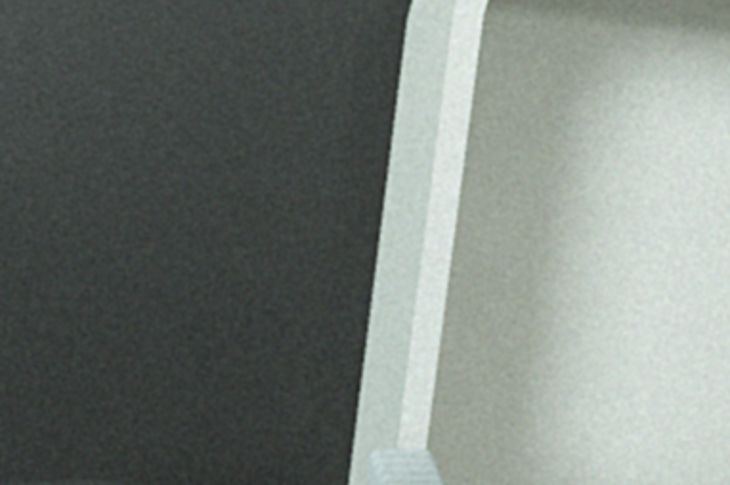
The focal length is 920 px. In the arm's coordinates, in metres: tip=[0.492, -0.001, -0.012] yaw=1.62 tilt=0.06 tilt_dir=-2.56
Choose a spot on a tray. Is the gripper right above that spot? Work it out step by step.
Tray: pixel (631, 245)
Where the gripper would land: (181, 371)
Offset right in the picture ≈ 0.085 m
Offset up in the picture ≈ 0.027 m
Picture right, in the arm's axes = (cos(yaw), sin(yaw)) = (cos(1.62), sin(1.62)) = (-0.049, 0.999)
Picture up, in the arm's axes = (-sin(yaw), cos(yaw)) = (-0.999, -0.049)
Move = offset right × picture right + offset up × picture up = 0.085 × (-0.049, 0.999) + 0.027 × (-0.999, -0.049) = (-0.031, 0.084) m
New position = tip + move = (0.492, -0.001) + (-0.031, 0.084) = (0.461, 0.083) m
Distance to move = √((-0.031)² + 0.084²) = 0.090 m
Lined up (within 0.02 m)? 0.090 ≥ 0.02, so no
